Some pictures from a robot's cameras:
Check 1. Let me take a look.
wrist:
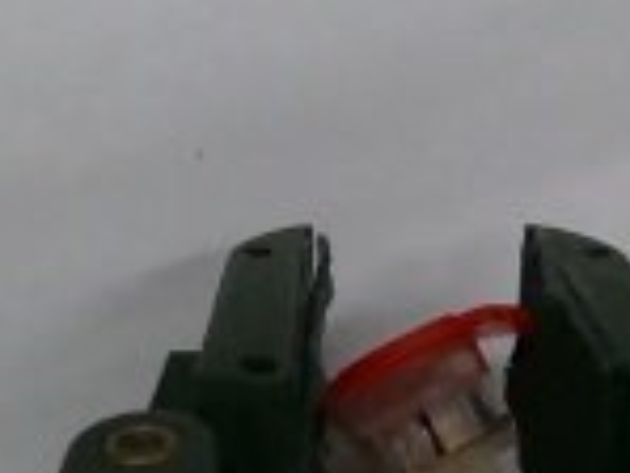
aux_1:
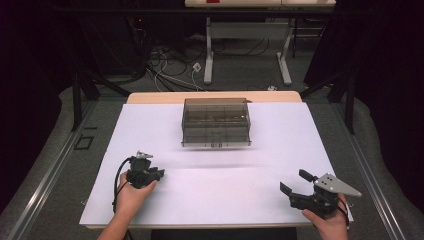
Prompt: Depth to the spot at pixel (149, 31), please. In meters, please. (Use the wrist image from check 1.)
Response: 0.127

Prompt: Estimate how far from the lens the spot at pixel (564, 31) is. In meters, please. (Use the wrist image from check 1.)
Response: 0.134

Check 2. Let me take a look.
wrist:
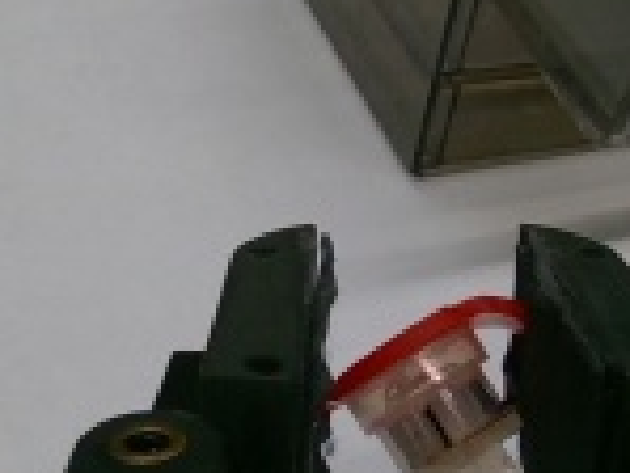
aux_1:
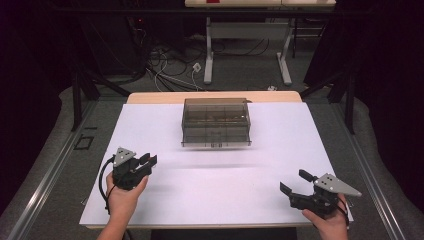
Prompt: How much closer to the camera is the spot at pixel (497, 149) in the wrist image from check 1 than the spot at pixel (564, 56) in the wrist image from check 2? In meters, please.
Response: 0.082

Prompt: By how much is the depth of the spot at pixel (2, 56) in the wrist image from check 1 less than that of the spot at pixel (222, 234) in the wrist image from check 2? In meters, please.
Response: 0.134

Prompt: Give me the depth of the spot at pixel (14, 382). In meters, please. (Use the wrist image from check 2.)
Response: 0.216

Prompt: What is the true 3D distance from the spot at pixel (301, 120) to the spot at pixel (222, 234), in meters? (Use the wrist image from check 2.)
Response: 0.058

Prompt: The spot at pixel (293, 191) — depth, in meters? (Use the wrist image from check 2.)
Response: 0.272

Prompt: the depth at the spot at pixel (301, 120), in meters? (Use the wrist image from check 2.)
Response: 0.297

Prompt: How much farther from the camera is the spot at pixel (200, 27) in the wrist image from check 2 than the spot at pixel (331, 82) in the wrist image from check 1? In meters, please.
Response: 0.199

